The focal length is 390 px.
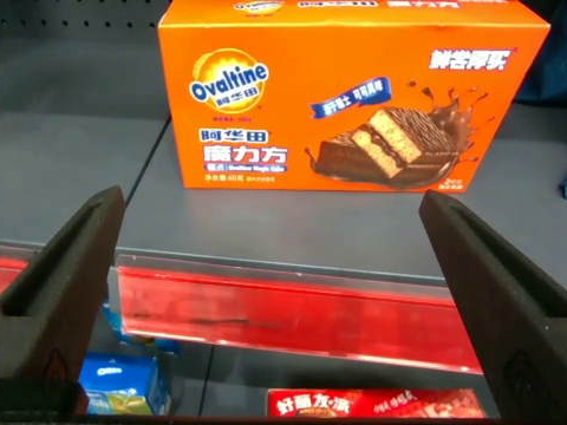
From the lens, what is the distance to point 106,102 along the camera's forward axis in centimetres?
35.0

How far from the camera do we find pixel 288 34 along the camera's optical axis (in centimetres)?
20.2

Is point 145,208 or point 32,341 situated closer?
point 32,341

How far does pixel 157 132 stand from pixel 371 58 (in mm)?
188

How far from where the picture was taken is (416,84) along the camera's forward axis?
224 millimetres

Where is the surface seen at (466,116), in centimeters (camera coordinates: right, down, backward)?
(10.8, -5.7, -24.0)

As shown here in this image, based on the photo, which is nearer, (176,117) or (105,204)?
(105,204)

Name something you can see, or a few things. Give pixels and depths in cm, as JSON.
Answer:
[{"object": "red strip", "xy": [284, 308], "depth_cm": 22.7}, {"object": "orange box", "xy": [345, 96], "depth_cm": 22.8}]

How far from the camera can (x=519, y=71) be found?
0.724ft

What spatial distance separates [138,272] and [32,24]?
1.315ft

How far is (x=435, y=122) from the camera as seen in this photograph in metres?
0.242

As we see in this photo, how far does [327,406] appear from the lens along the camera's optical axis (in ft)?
1.611

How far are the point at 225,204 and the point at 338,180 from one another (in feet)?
0.263

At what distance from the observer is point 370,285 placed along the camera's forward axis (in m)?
0.224

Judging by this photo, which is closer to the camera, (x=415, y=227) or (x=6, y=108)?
(x=415, y=227)

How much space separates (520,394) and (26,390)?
0.091m

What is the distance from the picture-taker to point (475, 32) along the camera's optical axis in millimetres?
205

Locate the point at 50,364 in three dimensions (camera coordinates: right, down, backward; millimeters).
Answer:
(-44, 29, -69)
